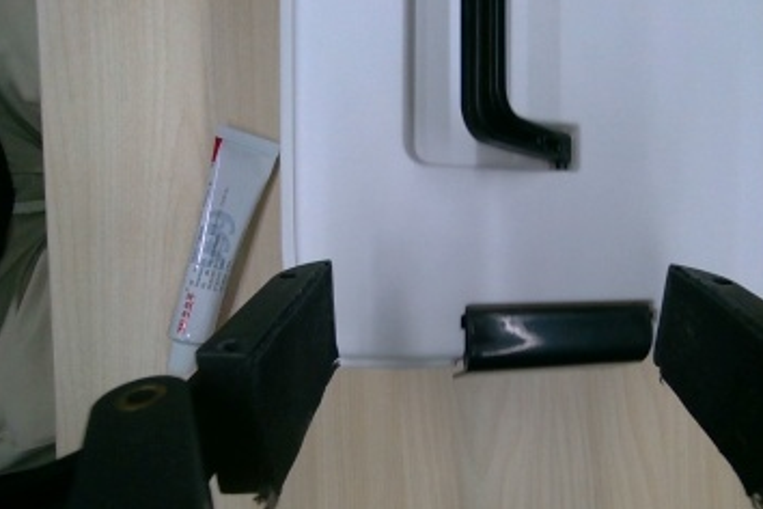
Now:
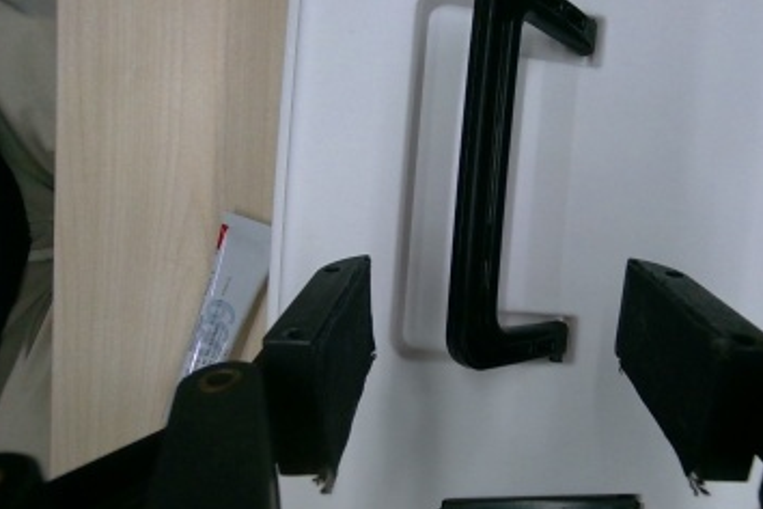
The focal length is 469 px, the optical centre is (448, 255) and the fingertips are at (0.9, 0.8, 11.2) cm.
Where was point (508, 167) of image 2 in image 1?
out of view
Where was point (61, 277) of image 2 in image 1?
[54, 199]
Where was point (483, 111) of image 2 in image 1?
out of view
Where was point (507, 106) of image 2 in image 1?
out of view
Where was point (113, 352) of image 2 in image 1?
[112, 270]
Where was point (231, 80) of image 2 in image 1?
out of view
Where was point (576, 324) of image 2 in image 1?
[578, 135]
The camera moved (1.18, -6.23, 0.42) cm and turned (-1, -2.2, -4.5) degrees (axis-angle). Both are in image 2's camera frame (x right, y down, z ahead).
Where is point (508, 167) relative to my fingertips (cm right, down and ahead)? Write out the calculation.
In image 1: out of view, so can't triangulate
Depth ≈ 14.4 cm
Right of the camera = (x - centre x) * depth / focal length = (508 - 448) * 14.4 / 469 = 1.8 cm
Down from the camera = (y - centre y) * depth / focal length = (167 - 255) * 14.4 / 469 = -2.7 cm
Offset = (right, down, depth) - fingertips = (1.8, -2.7, 14.4) - (0.9, 0.8, 11.2) = (0.9, -3.5, 3.2) cm
If I closed now, would that point be between the fingertips? no
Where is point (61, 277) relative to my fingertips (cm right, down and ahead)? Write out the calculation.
In image 1: (54, 199)
Lens distortion: small
Without the rotation = (54, 199) rotated by (1, 2.2, 4.5) degrees = (88, 163)
Parallax in y = 163 - 277 = -114 px
Pixels from centre = 163 - 255 = -92 px
Depth = (focal length * move down - pixels from centre * move ahead) / parallax = (469 * (-6.23) - (-92) * 0.42) / (-114) = (-2921.87 - (-38.64)) / (-114) = -2883.23 / (-114) = 25.3 cm
Right of the camera ≈ -21.1 cm
Down from the camera ≈ 1.2 cm
Offset = (right, down, depth) - fingertips = (-21.1, 1.2, 25.3) - (0.9, 0.8, 11.2) = (-22.0, 0.4, 14.1) cm
If I closed now, would that point be between the fingertips? no
